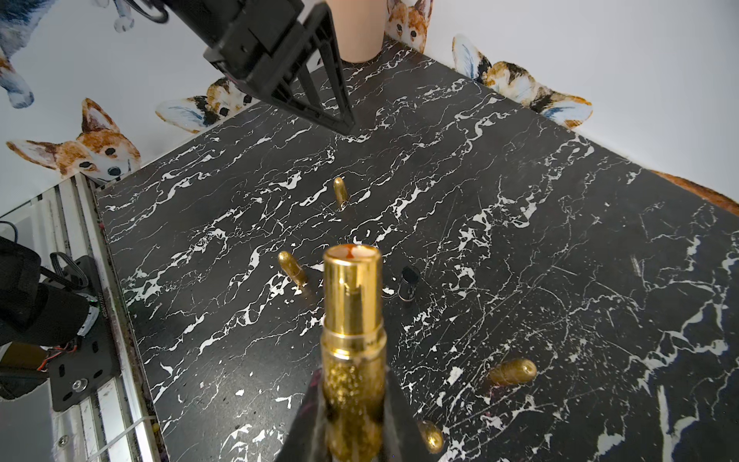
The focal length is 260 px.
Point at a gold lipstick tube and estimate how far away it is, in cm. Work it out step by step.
Position in the image: (355, 337)
Opposite edges: (321, 353), (385, 353)
Apparent size = 385 − 321 = 64 px
Real size ≈ 1.8 cm
Distance from the camera = focal length × real size / apparent size = 260 × 1.8 / 64 = 7.3 cm
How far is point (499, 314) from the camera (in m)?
0.31
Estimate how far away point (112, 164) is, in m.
0.54
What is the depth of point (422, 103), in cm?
50.5
